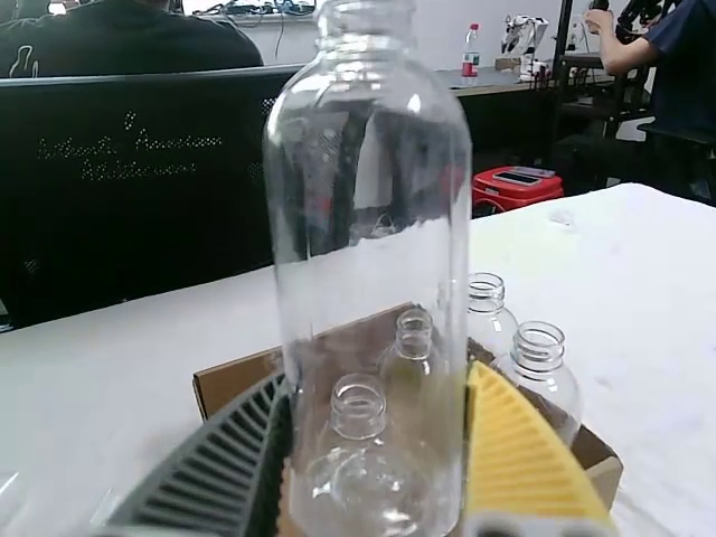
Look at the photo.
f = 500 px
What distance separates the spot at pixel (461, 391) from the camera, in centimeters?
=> That's 11.5 cm.
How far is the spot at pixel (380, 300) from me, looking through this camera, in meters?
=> I'd estimate 0.105 m.
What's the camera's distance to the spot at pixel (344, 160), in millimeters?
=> Close to 96 mm.
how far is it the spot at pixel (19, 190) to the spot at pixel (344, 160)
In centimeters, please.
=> Somewhere around 53.4 cm.
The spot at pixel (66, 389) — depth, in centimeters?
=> Roughly 37.2 cm.
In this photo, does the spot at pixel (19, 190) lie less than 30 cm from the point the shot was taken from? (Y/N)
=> N.
